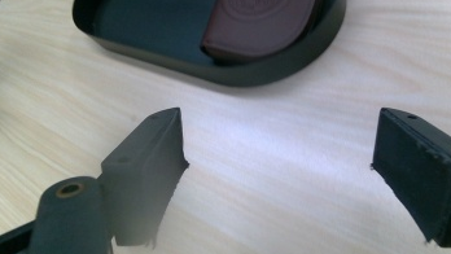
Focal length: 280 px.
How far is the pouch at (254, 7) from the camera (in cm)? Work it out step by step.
Actual size ≈ 8.2 cm
Opposite edges: (214, 7), (318, 7)
Apparent size = 318 − 214 = 104 px
Distance from the camera = focal length × actual size / apparent size = 280 × 8.2 / 104 = 22.1 cm
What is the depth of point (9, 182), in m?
0.262
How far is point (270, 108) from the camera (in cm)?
20.8
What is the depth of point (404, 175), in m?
0.087
